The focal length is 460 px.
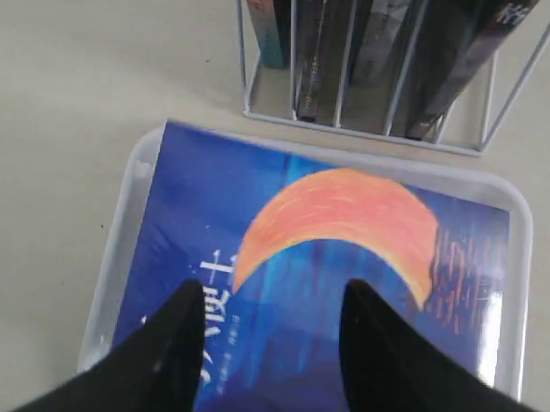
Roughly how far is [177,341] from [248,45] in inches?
11.02

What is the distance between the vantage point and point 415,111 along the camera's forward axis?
0.28 meters

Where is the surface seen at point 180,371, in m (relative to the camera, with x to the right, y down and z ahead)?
(-0.018, 0.032, 0.091)

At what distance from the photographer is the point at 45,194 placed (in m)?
0.33

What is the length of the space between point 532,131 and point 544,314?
0.374 feet

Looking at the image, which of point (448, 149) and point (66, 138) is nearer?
point (448, 149)

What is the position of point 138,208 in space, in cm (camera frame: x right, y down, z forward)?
(-9.3, 0.1, 31.4)

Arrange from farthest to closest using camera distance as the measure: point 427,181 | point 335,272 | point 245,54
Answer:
point 245,54 > point 427,181 > point 335,272

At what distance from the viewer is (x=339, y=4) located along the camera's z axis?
224 millimetres

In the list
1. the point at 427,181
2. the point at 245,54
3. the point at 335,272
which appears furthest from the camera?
the point at 245,54

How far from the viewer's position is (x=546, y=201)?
0.940 feet

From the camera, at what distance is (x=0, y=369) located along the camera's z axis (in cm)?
31.0

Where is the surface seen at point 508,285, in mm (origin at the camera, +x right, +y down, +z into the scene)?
(139, 47, 275)

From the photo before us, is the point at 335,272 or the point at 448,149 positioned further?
the point at 448,149

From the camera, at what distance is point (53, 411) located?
63 millimetres

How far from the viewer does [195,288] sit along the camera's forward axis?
111mm

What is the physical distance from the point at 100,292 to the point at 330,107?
0.20 meters

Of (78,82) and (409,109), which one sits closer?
(409,109)

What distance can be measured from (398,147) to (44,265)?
254 millimetres

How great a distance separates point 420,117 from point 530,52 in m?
0.11

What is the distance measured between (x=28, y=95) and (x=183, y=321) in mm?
320

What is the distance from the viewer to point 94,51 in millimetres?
344

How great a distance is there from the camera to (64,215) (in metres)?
0.32
